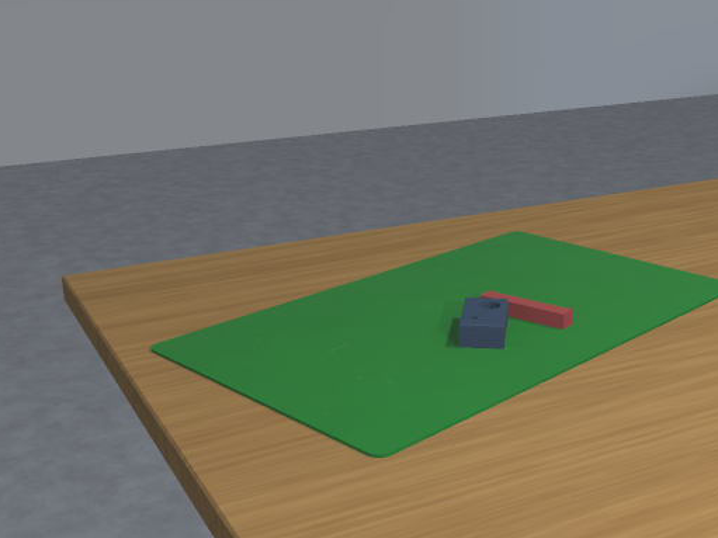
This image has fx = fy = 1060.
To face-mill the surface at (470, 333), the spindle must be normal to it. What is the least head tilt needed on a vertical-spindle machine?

Roughly 90°

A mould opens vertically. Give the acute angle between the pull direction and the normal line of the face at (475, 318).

Roughly 1°

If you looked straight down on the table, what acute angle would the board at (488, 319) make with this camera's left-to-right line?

Roughly 80°

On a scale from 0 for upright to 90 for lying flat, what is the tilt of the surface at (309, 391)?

Roughly 90°

